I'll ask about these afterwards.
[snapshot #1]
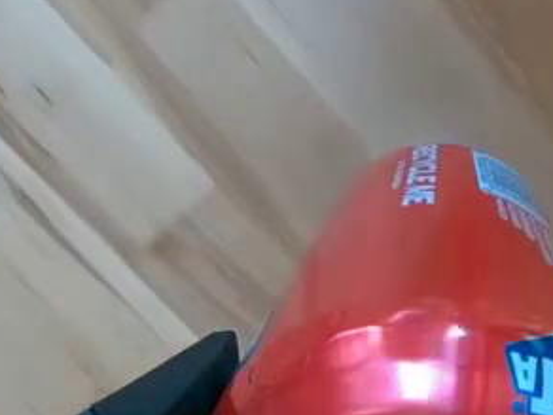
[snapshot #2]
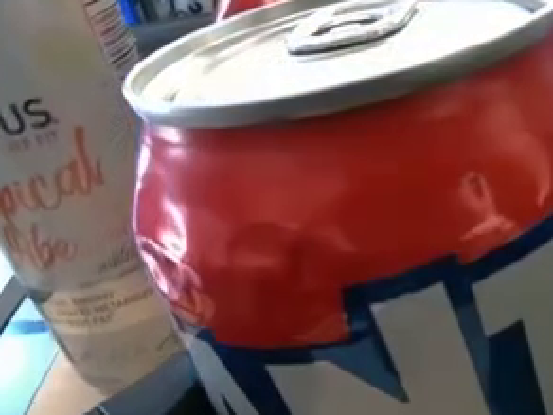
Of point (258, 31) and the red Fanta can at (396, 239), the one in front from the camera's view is the red Fanta can at (396, 239).
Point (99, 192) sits 17.2 cm from the camera.
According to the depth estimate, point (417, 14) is 7.8 cm from the camera.
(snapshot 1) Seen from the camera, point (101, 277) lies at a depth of 22.3 cm.
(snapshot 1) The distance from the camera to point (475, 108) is 18.0 cm.
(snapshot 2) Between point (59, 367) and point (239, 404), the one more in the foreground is point (239, 404).
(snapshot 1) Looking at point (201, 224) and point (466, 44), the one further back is point (201, 224).
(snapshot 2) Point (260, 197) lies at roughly 6.2 cm from the camera.
